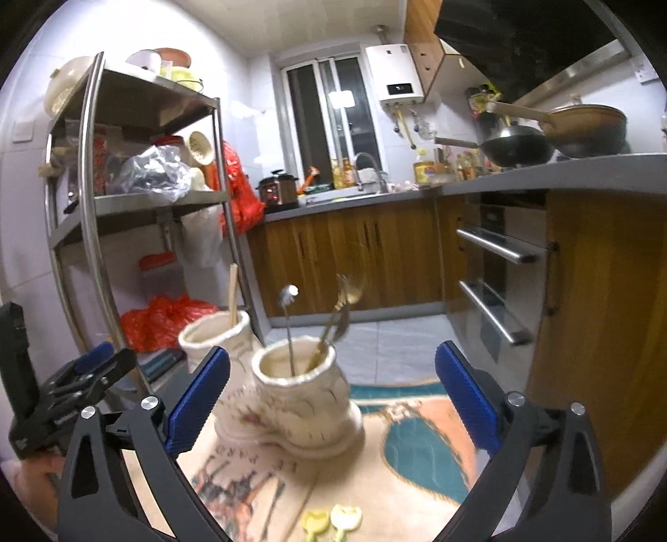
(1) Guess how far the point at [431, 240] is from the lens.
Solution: 1.44 m
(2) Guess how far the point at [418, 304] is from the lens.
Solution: 1.56 m
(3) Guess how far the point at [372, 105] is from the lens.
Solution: 1.85 m
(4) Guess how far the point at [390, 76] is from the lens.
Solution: 1.50 m
